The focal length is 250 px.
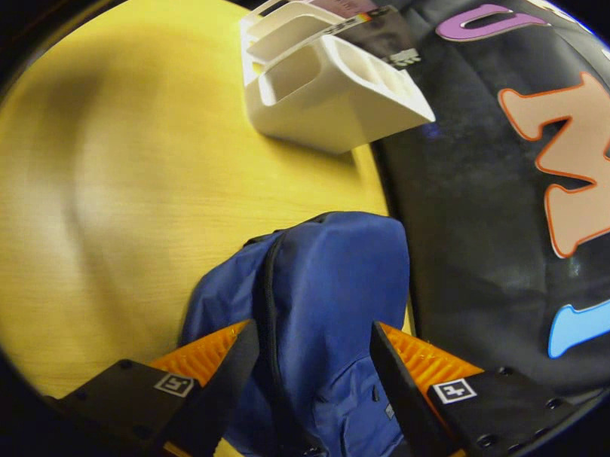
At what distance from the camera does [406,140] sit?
0.47 m

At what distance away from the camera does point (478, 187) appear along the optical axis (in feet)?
1.21

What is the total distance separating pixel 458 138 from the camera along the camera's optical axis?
37.8 cm

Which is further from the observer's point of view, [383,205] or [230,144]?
[383,205]

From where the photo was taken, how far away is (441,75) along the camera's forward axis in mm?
359

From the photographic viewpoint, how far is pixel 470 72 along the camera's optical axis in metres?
0.31

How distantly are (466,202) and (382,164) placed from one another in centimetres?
21.8

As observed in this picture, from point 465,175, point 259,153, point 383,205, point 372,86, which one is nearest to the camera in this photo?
point 372,86

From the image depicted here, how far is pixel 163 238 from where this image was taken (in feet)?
0.55

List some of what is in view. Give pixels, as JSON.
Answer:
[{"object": "blue schoolbag", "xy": [333, 282]}]

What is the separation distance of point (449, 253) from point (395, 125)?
0.31m

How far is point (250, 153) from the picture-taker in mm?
248

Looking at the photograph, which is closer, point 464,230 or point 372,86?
point 372,86

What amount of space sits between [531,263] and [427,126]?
385 mm

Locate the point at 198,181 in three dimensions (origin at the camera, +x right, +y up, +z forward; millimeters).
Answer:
(-96, 48, 198)

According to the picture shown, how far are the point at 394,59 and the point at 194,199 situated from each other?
0.39 metres

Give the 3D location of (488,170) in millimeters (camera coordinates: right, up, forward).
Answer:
(342, 125, 344)

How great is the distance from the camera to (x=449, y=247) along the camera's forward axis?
1.393 ft
